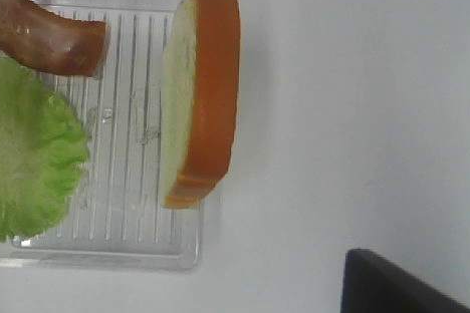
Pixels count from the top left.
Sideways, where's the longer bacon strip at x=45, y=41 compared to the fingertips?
7.5cm left.
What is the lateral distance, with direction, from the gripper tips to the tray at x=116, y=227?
2.6cm left.
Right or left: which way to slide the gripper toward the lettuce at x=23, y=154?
Left.
